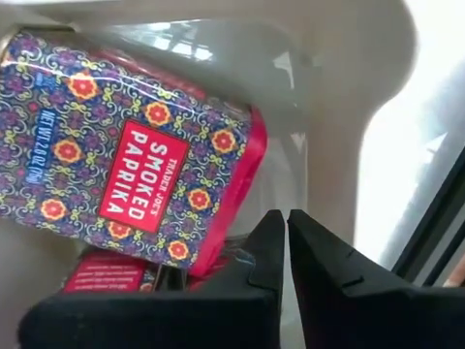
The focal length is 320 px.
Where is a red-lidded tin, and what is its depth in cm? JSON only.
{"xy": [120, 156], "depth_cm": 10.8}
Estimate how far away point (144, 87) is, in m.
0.100
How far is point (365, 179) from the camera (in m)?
0.172
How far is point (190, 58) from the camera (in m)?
0.139
